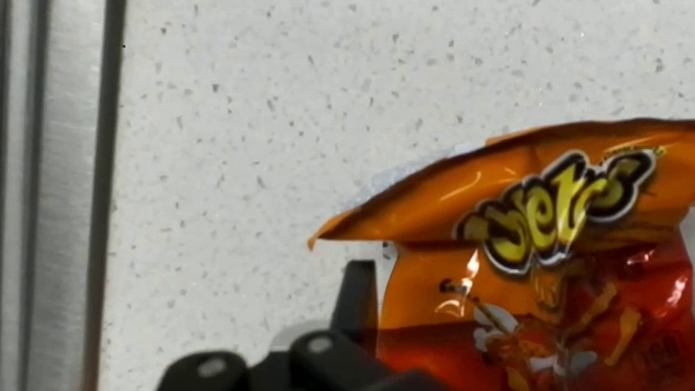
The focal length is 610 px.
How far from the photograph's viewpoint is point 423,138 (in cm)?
21.0

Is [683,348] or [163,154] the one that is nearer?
[683,348]

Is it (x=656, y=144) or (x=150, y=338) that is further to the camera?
(x=150, y=338)

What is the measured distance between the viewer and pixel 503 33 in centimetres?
19.7

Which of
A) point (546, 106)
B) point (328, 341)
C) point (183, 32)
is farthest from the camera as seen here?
point (183, 32)

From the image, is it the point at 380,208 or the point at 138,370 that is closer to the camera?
the point at 380,208

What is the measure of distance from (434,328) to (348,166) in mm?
74

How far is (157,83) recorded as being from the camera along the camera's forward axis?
9.24 inches

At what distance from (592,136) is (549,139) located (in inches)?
0.42

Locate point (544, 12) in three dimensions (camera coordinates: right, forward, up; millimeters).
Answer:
(63, 192, 59)

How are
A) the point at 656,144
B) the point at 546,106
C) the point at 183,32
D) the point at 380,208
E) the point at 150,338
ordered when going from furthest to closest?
the point at 150,338 > the point at 183,32 > the point at 546,106 > the point at 380,208 > the point at 656,144

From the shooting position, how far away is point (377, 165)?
0.216 metres

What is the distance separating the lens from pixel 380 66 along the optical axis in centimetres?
21.0

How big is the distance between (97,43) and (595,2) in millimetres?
175

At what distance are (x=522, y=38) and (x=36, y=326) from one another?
220 millimetres

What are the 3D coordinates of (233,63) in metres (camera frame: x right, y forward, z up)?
(-0.040, 0.225, 0.047)

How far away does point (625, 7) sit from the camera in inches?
7.28

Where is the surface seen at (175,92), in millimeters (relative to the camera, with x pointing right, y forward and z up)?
(-62, 233, 37)

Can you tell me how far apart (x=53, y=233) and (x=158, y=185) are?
0.159 ft

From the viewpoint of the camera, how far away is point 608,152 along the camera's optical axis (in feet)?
0.482

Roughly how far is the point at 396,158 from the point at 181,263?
9.4cm

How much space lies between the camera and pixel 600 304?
15.9 cm

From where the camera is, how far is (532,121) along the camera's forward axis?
198 mm
